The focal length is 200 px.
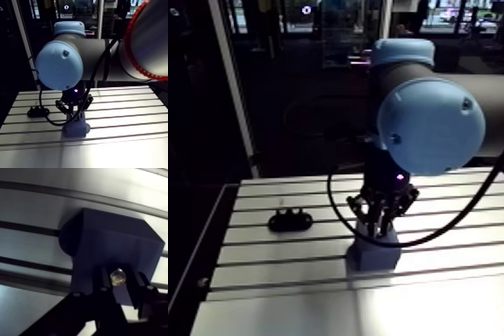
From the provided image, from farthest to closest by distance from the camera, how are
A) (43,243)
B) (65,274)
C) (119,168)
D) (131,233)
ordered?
(65,274) > (43,243) > (119,168) > (131,233)

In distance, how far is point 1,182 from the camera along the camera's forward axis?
0.709ft

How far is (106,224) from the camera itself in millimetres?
181

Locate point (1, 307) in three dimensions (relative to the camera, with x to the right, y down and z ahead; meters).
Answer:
(-0.123, 0.082, 0.275)

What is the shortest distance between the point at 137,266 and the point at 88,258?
45 millimetres

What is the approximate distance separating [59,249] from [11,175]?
0.350 feet

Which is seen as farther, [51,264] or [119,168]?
[51,264]

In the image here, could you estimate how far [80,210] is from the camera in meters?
0.227

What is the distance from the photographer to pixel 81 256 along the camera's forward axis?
17.4 cm

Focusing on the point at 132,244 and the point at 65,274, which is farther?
the point at 65,274

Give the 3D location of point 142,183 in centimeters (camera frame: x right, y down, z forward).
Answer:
(6.7, -7.8, 21.3)

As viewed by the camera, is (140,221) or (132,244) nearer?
(132,244)

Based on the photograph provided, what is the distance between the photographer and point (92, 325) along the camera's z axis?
291 millimetres

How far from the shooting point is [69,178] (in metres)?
0.211

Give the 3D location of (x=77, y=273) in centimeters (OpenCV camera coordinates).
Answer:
(-0.6, 1.9, 18.1)

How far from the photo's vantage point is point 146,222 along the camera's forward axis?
0.744 feet

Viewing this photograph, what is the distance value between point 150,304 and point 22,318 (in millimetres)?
226

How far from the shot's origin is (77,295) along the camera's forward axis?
128 millimetres

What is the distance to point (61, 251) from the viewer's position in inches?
9.77

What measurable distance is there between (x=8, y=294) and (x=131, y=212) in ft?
0.642

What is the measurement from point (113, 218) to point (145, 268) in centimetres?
6.2

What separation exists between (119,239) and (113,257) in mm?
18

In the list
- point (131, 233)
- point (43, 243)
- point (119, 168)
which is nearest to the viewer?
point (131, 233)
